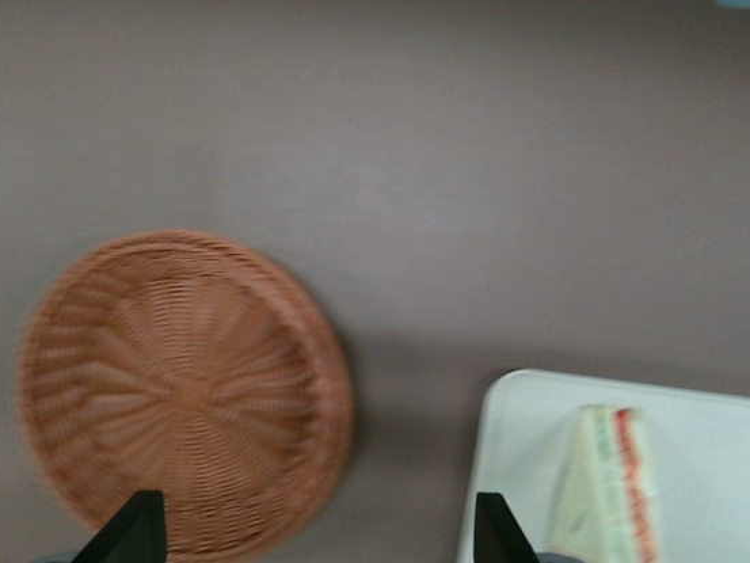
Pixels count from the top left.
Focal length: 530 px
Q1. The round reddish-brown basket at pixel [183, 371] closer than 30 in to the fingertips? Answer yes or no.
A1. Yes

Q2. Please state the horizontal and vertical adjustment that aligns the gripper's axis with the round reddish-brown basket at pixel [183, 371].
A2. 5.9 in left and 1.5 in down

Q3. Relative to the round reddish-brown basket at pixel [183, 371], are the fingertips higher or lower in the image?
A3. Lower

